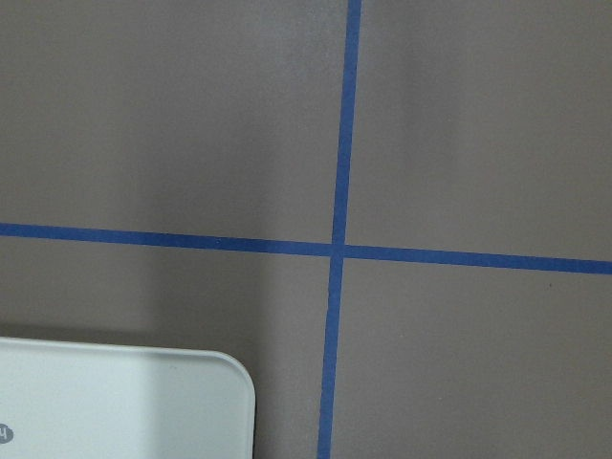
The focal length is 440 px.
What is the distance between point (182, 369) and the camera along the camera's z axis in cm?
34.3

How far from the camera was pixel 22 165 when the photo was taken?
344 millimetres

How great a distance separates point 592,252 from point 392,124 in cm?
18.3

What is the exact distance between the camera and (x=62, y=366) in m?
0.344

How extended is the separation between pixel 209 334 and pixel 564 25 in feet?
1.184

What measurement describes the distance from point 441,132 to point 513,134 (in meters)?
0.055

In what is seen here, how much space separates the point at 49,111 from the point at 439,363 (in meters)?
0.362

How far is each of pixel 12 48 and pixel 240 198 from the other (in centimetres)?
21.3

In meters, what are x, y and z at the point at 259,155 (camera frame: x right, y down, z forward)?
(-0.036, -0.056, 0.341)

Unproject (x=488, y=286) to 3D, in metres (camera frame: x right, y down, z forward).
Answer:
(0.140, 0.045, 0.340)

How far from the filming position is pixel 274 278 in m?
0.343

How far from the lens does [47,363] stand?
0.344m

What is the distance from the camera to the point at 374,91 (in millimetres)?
338

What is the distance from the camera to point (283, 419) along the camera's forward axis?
0.346 metres

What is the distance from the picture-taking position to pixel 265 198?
0.342m

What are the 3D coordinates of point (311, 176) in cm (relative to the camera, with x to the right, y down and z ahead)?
(0.4, -4.0, 34.1)

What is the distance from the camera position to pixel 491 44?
0.335m

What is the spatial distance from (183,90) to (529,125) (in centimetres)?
26.7
